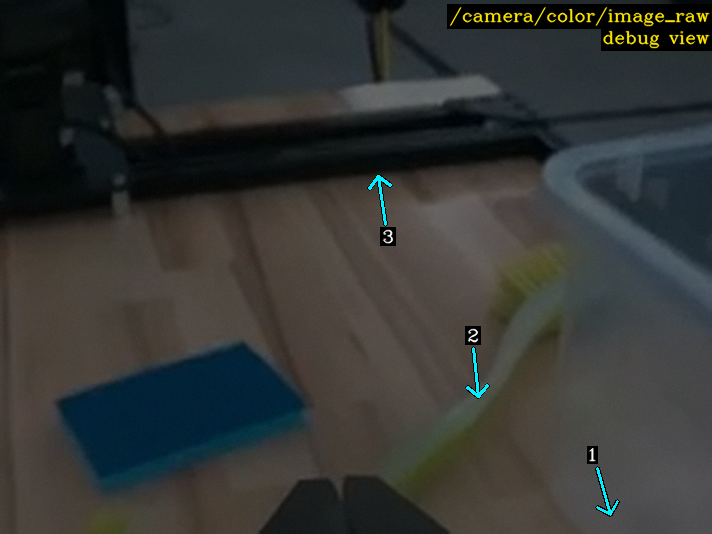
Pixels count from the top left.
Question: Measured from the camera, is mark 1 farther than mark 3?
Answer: no

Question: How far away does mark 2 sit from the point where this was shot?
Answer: 46.5 cm

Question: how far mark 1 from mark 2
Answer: 8.9 cm

